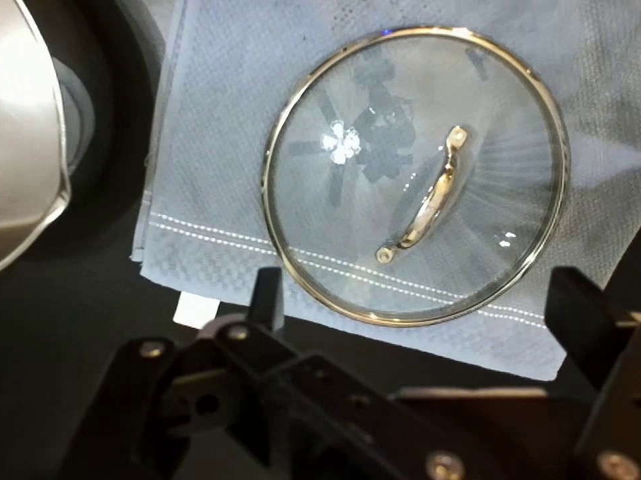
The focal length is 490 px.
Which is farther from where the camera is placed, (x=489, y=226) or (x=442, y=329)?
(x=442, y=329)

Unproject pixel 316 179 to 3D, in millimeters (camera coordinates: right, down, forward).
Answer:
(-4, -51, 412)

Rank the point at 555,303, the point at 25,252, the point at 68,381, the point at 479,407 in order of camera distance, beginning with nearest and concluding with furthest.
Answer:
the point at 479,407 → the point at 555,303 → the point at 25,252 → the point at 68,381

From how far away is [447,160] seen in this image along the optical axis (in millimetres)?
363

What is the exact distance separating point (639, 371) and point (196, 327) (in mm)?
415

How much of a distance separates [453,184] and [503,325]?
0.485 ft

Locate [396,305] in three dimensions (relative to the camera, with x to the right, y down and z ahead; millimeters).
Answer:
(70, 60, 451)

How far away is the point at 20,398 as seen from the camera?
19.47 inches

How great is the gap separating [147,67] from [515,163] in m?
0.308

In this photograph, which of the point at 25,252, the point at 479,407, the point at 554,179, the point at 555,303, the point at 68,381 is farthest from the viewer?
the point at 68,381

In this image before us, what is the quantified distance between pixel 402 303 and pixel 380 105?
17.8cm

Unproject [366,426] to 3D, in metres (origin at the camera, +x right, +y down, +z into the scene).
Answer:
(0.008, 0.030, 0.079)

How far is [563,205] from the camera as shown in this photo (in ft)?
1.365

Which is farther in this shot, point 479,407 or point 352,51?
point 352,51

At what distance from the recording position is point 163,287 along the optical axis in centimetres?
45.1

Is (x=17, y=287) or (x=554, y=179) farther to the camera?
(x=17, y=287)

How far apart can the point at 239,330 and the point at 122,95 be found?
34.2 cm

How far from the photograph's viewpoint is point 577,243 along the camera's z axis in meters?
0.430

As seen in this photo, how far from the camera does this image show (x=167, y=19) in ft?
1.235

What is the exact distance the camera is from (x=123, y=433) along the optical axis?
0.084 meters

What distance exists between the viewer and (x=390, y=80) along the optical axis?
384mm

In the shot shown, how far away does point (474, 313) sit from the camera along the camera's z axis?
455 mm

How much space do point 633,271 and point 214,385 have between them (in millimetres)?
451
